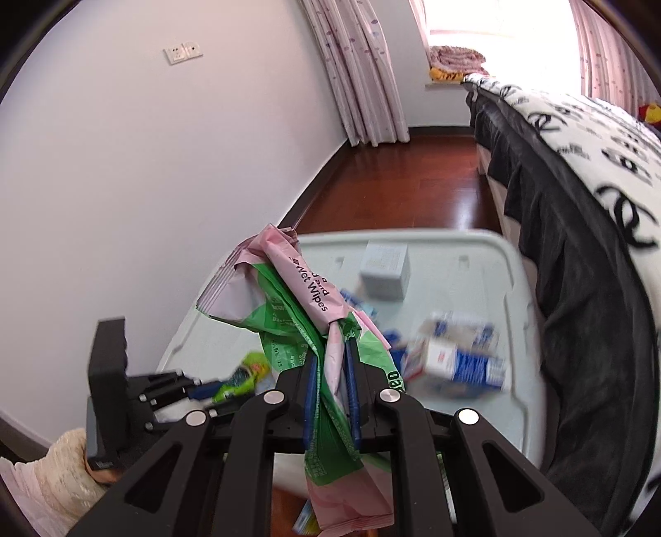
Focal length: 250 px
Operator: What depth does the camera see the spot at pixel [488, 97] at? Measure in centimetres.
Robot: Around 55.0 centimeters.
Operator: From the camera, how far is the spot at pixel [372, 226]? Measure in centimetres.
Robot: Around 107.4 centimeters.
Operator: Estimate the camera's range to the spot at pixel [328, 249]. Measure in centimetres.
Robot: Around 49.7 centimeters.
